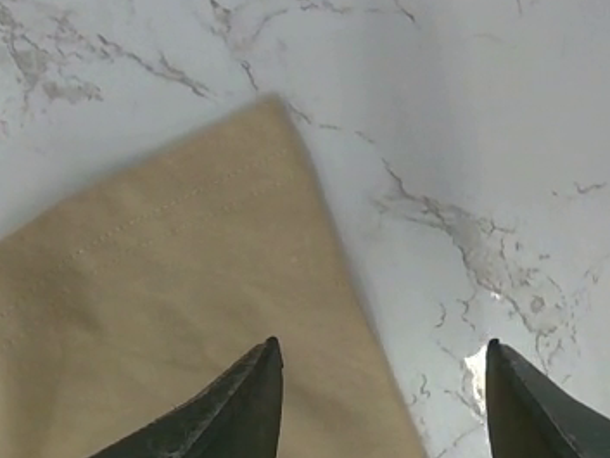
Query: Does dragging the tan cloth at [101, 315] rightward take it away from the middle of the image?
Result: no
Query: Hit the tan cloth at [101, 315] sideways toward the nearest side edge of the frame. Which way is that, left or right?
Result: left
